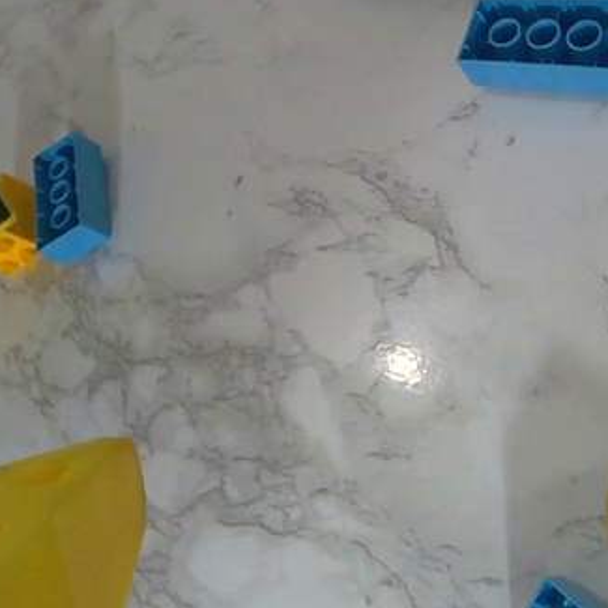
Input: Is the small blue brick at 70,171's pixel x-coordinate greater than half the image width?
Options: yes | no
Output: no
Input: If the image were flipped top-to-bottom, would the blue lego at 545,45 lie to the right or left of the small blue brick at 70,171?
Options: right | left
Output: right
